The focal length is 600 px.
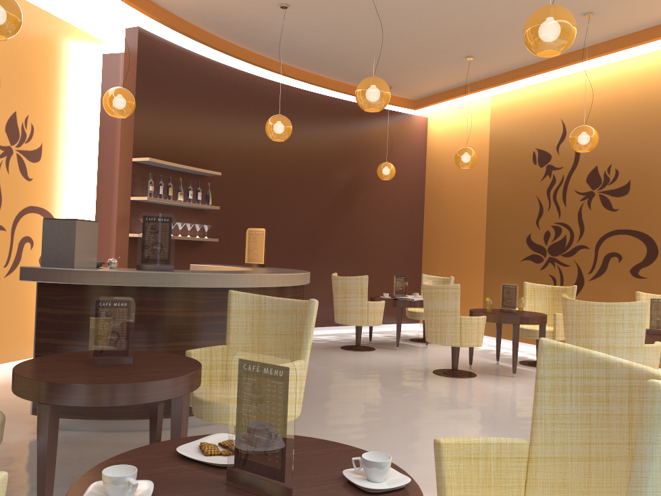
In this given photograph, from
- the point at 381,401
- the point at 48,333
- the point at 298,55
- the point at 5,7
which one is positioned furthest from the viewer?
the point at 298,55

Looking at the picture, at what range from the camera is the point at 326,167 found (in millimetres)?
9577

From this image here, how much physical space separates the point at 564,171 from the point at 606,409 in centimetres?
702

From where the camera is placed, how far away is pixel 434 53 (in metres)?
7.99

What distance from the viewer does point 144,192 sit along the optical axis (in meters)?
7.07

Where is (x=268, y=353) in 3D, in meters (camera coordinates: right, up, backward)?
(-0.39, -0.66, -3.72)

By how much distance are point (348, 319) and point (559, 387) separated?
595cm

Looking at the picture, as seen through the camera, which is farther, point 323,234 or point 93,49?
point 323,234

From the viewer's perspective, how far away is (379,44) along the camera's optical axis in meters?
7.75

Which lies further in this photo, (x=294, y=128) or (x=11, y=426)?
(x=294, y=128)

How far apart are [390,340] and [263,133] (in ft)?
11.9

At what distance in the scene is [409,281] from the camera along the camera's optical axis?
10611mm

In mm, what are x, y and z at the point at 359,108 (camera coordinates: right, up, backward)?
(483, 2320, -9964)

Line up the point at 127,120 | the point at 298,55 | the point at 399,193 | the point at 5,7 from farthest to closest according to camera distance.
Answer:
the point at 399,193
the point at 298,55
the point at 127,120
the point at 5,7

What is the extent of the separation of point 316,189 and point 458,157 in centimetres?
245

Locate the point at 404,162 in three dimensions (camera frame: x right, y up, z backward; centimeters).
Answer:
(129, 150, -1051)

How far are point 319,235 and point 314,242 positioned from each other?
158 millimetres

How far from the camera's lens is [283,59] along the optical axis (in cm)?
850

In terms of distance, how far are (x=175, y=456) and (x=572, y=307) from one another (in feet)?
13.1

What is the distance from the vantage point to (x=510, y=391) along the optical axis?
5.88 m

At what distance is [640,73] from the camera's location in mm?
7372

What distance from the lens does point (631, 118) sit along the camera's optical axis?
745cm

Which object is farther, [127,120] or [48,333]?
[127,120]
